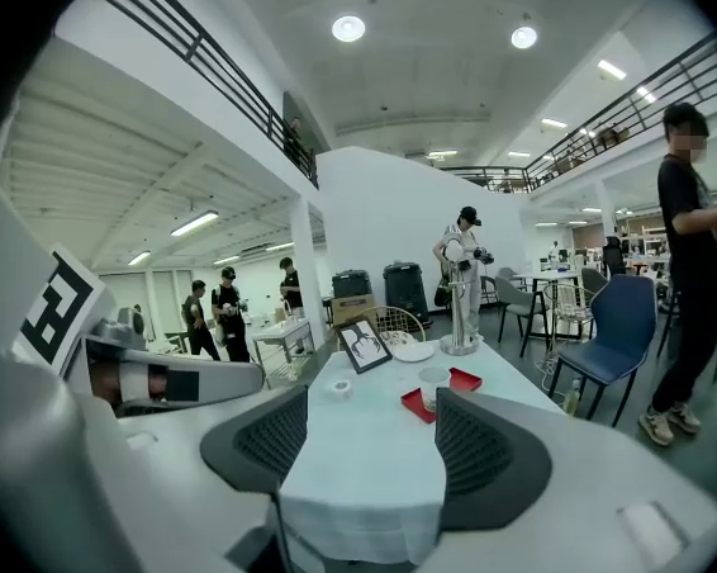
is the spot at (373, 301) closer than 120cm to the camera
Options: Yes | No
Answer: No
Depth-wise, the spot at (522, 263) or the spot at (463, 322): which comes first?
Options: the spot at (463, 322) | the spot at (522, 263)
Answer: the spot at (463, 322)
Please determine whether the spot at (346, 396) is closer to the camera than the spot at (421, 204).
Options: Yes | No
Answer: Yes
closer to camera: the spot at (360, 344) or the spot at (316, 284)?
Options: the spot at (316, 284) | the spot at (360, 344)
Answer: the spot at (360, 344)
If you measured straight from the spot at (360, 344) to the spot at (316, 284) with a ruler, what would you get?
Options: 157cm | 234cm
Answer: 234cm
